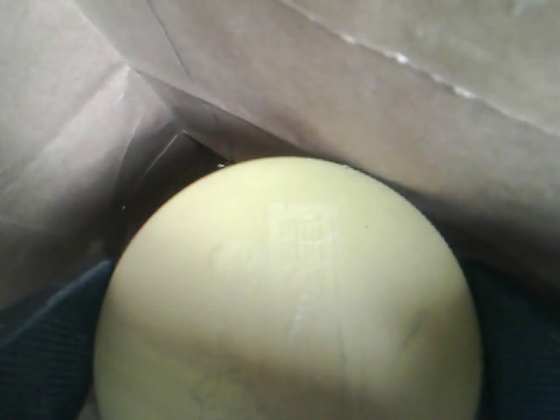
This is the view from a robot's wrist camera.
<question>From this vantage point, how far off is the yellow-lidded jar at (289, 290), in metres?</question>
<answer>0.081 metres</answer>
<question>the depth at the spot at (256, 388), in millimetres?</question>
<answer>75 millimetres</answer>
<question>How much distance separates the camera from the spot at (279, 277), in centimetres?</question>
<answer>8.2 centimetres</answer>
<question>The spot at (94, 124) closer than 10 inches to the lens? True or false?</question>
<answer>True</answer>
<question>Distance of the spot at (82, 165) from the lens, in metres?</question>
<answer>0.159 metres</answer>
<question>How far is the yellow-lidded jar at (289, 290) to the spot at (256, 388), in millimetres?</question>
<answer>18 millimetres</answer>
